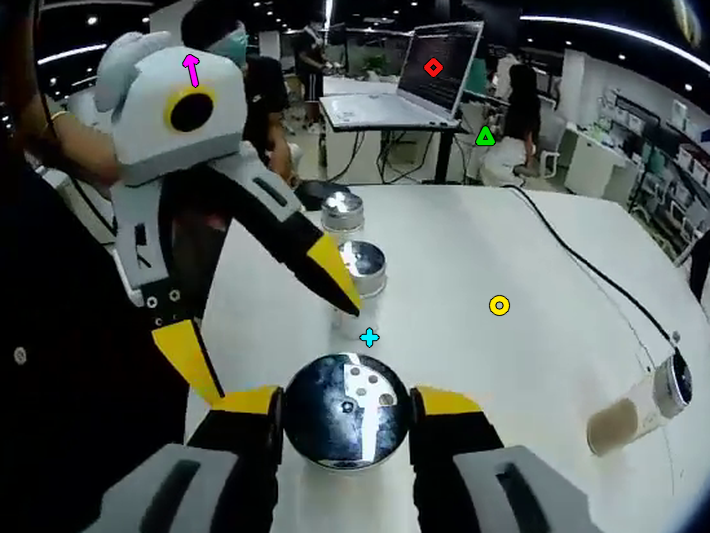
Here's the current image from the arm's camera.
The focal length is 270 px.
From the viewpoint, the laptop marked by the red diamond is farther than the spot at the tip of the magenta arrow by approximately 42cm.
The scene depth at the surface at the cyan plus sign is 26cm.
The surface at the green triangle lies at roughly 164cm from the camera.
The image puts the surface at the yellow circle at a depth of 29cm.
